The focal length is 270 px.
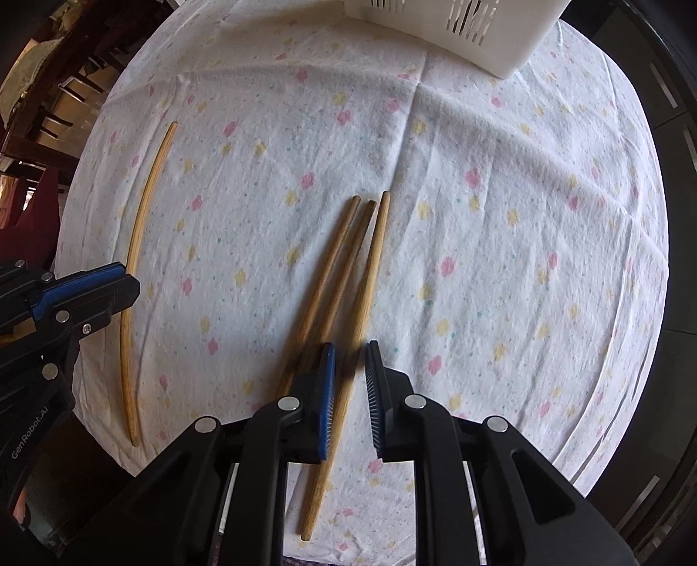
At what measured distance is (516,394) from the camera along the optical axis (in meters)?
0.12

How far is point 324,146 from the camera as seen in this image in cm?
12.8

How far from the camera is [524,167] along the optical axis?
11.6 cm

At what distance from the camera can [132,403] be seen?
14.4cm

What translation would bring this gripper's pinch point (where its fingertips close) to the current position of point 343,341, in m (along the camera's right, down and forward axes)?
(-0.002, -0.010, 0.001)

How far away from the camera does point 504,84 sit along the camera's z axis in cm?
11.7

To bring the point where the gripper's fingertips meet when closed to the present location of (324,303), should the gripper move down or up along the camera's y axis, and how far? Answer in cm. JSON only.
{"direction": "up", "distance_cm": 2.9}

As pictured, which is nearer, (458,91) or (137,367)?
(458,91)

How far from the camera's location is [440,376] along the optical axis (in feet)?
0.42

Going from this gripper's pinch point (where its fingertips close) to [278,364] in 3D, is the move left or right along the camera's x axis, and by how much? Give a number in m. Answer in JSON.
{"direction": "left", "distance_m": 0.036}

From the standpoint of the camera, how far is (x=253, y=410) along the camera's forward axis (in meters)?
0.14

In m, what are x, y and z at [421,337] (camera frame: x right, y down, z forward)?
(0.037, 0.024, 0.127)

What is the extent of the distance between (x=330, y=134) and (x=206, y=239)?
0.295 feet

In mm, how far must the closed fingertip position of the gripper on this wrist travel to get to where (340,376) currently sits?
9

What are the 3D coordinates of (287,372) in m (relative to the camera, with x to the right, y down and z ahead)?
(-0.030, 0.044, 0.133)

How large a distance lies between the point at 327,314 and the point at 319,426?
64 millimetres

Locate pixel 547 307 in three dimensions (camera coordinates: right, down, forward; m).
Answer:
(0.114, 0.011, 0.121)

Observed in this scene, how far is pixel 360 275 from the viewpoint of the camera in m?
0.13

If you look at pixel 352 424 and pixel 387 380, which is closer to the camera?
pixel 387 380

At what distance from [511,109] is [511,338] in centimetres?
14.2

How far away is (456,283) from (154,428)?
228 mm

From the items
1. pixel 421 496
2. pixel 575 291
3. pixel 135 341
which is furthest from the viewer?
pixel 135 341

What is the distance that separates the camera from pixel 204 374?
0.454ft

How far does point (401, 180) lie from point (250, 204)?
8.0cm

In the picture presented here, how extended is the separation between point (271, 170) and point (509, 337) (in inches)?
6.16

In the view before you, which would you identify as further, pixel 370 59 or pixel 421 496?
pixel 370 59

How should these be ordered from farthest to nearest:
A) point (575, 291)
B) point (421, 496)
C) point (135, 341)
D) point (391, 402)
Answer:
1. point (135, 341)
2. point (575, 291)
3. point (391, 402)
4. point (421, 496)
